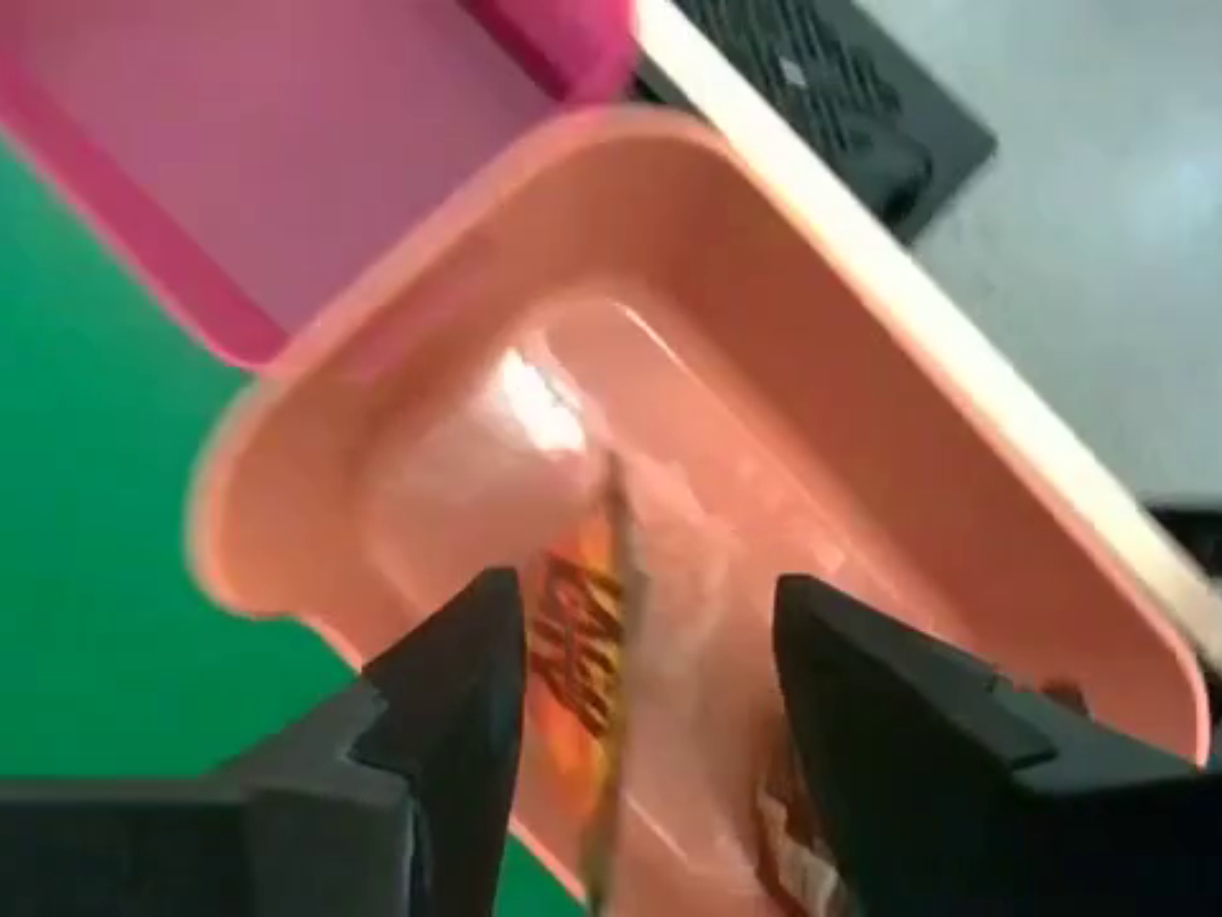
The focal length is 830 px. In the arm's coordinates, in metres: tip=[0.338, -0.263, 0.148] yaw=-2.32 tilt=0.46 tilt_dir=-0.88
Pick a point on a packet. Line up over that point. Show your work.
Packet: at (591, 648)
Where the gripper would land: (602, 580)
Offset right in the image ≈ -0.003 m
Offset up in the image ≈ -0.015 m
Image right, in the arm's axes = (cos(yaw), sin(yaw)) = (cos(-2.32), sin(-2.32)) = (-0.681, -0.732)
Image up, in the arm's axes = (-sin(yaw), cos(yaw)) = (0.732, -0.681)
Move = offset right · image right + offset up · image up = -0.003 · (-0.681, -0.732) + (-0.015) · (0.732, -0.681) = (-0.009, 0.012) m
New position = tip + move = (0.338, -0.263) + (-0.009, 0.012) = (0.329, -0.251) m
Length of the move = √((-0.009)² + 0.012²) = 0.015 m
Lined up already (within 0.02 m)? 0.015 < 0.02, so yes
